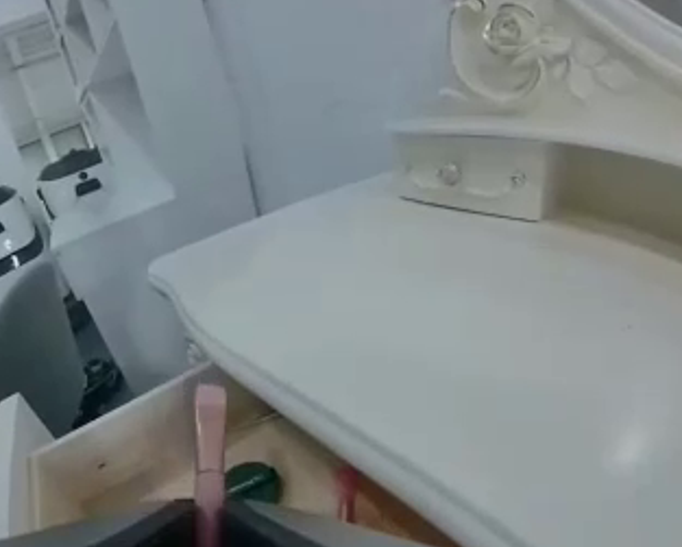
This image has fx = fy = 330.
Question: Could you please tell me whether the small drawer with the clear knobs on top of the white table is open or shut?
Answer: The small drawer on top of the table is shut.

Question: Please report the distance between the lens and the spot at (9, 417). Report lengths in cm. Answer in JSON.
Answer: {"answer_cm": 16.5}

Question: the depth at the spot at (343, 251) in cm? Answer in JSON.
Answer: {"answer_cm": 31.7}

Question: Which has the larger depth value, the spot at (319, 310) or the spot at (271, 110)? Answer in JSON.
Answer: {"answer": "spot at (271, 110)"}

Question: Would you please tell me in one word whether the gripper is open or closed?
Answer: Closed

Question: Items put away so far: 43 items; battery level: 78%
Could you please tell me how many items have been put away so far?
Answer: So far, 43 items have been put away.

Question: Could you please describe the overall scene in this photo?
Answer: A white dressing table with carved floral decoration fills much of the view, with a pulled-out compartment beneath its top holding a dark green item and a red one. A pink, brush-like object is held at the bottom of the frame. White shelving and some white and black items are visible in the background on the left.

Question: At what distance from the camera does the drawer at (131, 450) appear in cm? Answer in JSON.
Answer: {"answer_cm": 21.9}

